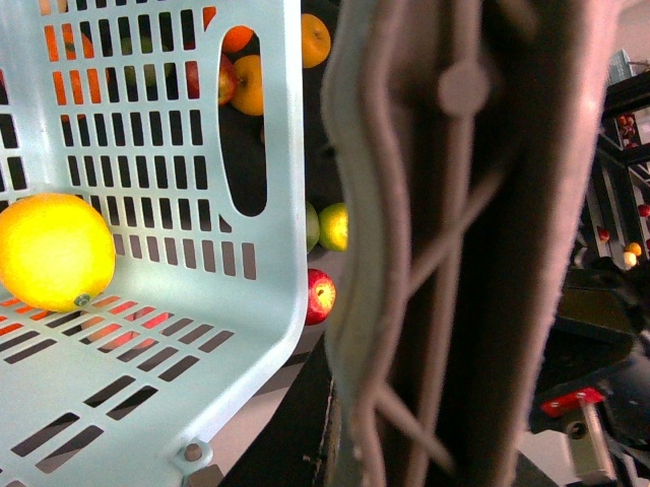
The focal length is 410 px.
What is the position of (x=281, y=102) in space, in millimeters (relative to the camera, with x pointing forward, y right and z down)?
(213, -22, -76)

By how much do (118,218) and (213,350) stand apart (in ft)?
0.42

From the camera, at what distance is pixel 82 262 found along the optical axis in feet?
0.85

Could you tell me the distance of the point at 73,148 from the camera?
282mm

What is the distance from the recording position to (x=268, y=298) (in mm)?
250

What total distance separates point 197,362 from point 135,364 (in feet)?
0.11

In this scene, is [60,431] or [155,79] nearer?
[60,431]

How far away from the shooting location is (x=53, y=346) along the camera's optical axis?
23.2 cm

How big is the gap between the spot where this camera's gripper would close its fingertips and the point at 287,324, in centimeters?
14.6

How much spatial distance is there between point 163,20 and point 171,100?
0.05 m

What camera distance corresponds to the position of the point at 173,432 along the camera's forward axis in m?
0.17

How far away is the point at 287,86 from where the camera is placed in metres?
0.21

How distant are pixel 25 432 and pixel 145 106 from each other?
0.18m

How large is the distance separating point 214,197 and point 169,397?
4.77 inches

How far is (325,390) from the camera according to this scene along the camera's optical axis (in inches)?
2.97

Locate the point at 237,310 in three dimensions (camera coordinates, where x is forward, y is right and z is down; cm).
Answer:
(25.5, -5.5, 3.9)

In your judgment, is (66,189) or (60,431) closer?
(60,431)

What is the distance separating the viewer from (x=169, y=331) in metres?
0.25

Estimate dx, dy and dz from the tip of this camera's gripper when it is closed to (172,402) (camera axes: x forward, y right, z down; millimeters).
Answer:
(90, -82, 52)

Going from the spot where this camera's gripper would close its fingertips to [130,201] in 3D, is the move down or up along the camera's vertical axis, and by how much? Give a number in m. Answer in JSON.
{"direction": "up", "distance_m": 0.055}

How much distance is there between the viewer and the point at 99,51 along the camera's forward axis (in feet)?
0.82

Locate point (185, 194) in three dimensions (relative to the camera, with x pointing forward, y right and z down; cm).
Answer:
(25.8, -8.9, -3.4)

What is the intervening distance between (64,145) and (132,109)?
7.0cm
